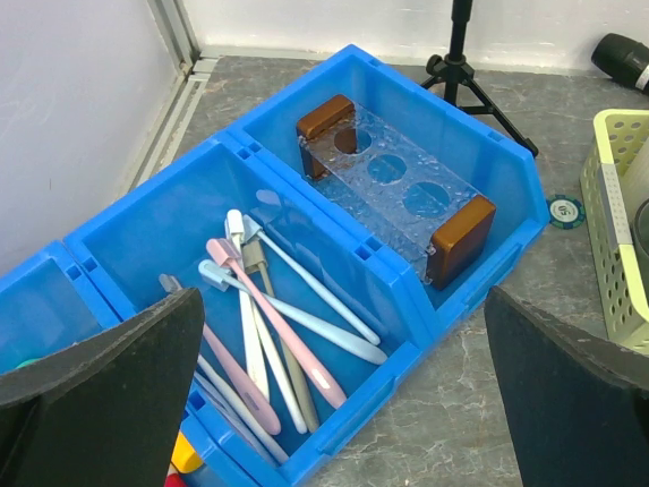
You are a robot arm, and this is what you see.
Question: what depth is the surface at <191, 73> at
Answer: about 26.7in

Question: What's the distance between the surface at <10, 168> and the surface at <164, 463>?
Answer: about 16.6in

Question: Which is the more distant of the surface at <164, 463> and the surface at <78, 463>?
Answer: the surface at <164, 463>

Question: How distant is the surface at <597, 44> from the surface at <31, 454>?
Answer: about 25.6in

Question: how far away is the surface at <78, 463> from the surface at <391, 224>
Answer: about 13.3in

